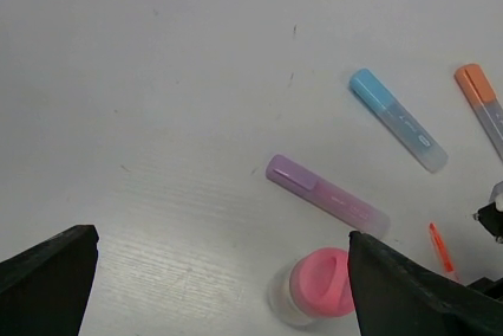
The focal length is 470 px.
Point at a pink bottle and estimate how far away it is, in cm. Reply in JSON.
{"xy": [307, 295], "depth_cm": 27.4}
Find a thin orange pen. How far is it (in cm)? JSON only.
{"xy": [436, 239], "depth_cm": 41.4}
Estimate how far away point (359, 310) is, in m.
0.134
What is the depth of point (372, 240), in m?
0.131
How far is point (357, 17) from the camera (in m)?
0.481
